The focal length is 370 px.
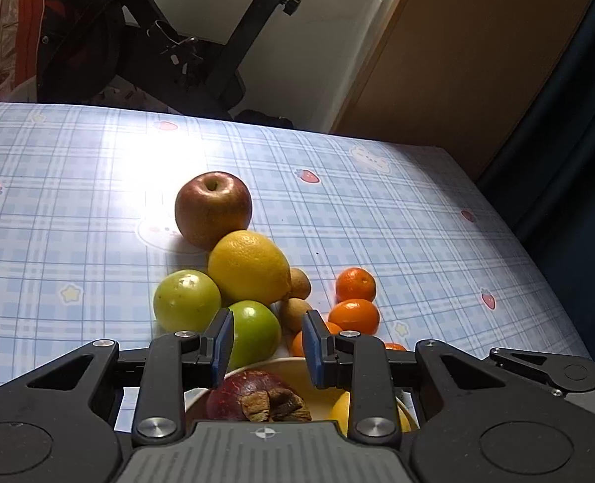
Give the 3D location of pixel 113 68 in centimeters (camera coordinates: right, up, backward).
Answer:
(-54.7, 52.3, -93.5)

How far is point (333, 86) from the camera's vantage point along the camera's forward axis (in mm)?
1098

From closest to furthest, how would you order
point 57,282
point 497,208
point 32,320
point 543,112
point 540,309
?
point 32,320 < point 57,282 < point 540,309 < point 543,112 < point 497,208

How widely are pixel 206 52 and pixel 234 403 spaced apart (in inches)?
37.54

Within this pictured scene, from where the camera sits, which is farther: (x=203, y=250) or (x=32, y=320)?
(x=203, y=250)

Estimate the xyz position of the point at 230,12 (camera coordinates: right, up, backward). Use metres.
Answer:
(-0.214, 0.773, -1.071)

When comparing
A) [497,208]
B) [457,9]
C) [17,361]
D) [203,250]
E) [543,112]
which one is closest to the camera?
[17,361]

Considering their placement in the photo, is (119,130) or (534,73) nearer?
(119,130)

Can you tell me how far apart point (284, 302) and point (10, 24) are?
0.976 metres

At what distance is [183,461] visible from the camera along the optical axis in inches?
1.98

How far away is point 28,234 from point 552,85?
80.8 centimetres

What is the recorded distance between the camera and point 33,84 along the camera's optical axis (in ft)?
2.768

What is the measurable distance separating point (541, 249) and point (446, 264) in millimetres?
317

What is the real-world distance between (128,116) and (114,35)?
2.294ft

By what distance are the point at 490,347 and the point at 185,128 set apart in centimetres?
43.8

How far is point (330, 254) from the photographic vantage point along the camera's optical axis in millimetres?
367

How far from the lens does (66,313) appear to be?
0.227 metres

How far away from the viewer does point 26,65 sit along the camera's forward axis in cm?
76.2

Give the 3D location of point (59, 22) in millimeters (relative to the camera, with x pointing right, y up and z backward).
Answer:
(-696, 651, -794)

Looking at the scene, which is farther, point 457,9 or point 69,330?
point 457,9

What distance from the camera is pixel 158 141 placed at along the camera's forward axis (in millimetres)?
387

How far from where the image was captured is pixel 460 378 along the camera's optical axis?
0.084 metres

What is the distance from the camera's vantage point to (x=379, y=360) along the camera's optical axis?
0.089 metres
